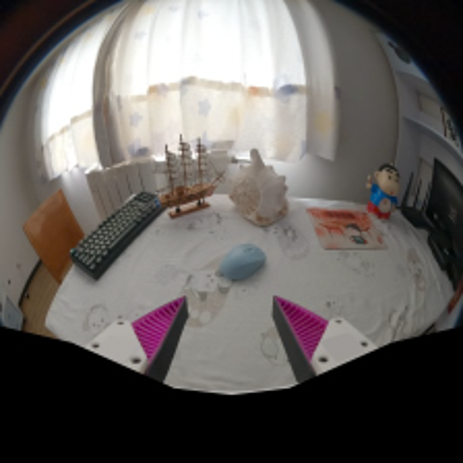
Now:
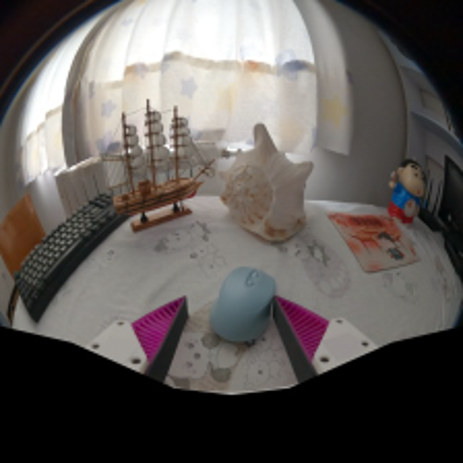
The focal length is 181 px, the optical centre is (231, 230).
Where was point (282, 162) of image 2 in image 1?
[267, 175]
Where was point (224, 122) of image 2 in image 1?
[233, 135]
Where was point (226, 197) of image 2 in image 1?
[232, 196]
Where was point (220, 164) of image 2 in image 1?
[230, 168]
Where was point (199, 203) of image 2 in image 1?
[215, 200]
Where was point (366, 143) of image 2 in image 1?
[354, 148]
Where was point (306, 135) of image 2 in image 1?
[295, 147]
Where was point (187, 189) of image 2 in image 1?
[207, 190]
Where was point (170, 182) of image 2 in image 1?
[196, 186]
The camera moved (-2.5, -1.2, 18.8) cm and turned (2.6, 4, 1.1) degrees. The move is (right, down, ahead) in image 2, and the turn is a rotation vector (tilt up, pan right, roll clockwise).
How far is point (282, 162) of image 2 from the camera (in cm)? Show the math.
Same point in image 1: (267, 175)
Lens distortion: too large to triangulate
Estimated depth ~ 27.7 cm
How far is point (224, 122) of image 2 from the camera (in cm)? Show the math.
Same point in image 1: (233, 135)
Lens distortion: too large to triangulate
Estimated depth ~ 53.7 cm
